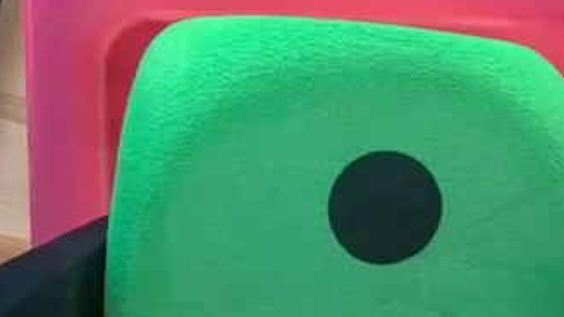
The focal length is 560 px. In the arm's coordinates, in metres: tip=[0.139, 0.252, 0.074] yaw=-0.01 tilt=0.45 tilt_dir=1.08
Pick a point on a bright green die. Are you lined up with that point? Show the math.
Bright green die: pixel (356, 212)
Where the gripper would land: (343, 228)
Error right in the image ~ -0.006 m (measured in the arm's xy plane; from this camera angle, the point appears right of the landing spot)
Error up in the image ~ 0.006 m
Image right, in the arm's axes = (cos(yaw), sin(yaw)) = (cos(-0.01), sin(-0.01)) = (1.000, -0.010)
Image up, in the arm's axes = (-sin(yaw), cos(yaw)) = (0.010, 1.000)
Move = error right * image right + error up * image up = -0.006 * (1.000, -0.010) + 0.006 * (0.010, 1.000) = (-0.006, 0.006) m
Goal = tip + move = (0.139, 0.252) + (-0.006, 0.006) = (0.133, 0.258) m
Length of the move = sqrt((-0.006)**2 + 0.006**2) = 0.008 m
Lined up (within 0.02 m)? 0.008 < 0.02, so yes
